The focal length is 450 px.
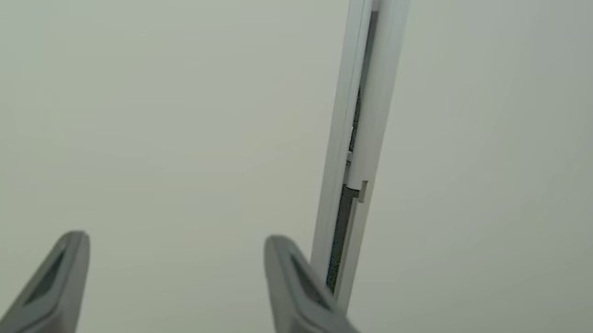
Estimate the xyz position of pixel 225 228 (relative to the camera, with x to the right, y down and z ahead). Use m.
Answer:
(-0.109, 0.096, 0.687)

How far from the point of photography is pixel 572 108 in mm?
727

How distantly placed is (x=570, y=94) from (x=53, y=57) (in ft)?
2.359

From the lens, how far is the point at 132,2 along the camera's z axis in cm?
60.8

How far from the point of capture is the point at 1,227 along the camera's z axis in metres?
0.624

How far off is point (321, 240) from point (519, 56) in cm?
36.1

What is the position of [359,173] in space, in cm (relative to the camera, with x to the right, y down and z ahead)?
(8.8, 1.3, 70.8)

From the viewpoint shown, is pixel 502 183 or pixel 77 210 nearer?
pixel 77 210

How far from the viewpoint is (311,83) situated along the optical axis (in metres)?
0.670

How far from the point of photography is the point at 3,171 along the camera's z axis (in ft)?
2.005

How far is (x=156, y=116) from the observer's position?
64.0cm

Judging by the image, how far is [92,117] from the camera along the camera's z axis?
623 millimetres

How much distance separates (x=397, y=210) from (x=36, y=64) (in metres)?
0.574

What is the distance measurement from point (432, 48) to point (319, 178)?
0.740ft

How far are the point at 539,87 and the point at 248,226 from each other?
44.1cm

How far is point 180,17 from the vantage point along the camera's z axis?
2.042ft

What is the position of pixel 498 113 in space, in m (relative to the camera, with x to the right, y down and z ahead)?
(0.269, -0.069, 0.714)

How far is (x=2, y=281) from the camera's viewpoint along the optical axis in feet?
2.098

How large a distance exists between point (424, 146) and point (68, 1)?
0.540 m
